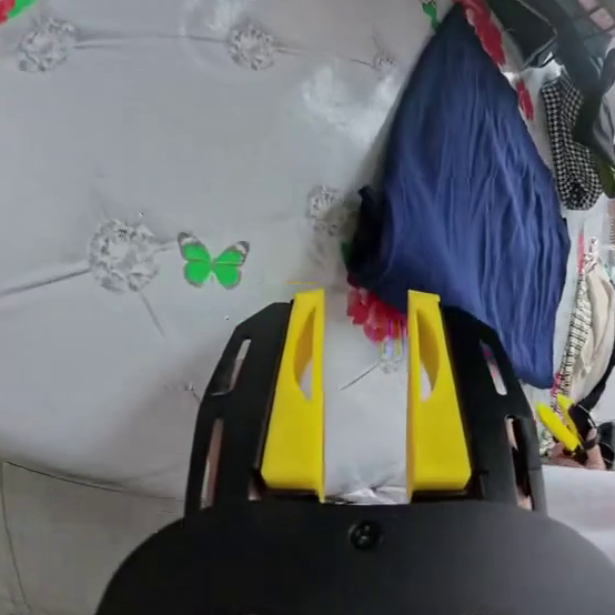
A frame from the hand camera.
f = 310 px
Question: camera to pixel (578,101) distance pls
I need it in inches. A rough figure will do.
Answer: 15 inches, roughly.

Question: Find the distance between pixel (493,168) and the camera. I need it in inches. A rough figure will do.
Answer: I'd estimate 12 inches.

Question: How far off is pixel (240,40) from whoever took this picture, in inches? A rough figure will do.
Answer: Estimated at 6 inches.

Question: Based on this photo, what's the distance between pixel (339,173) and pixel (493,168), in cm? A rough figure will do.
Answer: Looks like 23 centimeters.

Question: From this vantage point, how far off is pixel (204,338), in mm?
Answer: Maybe 175 millimeters.

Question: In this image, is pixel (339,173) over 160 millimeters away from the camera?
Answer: yes

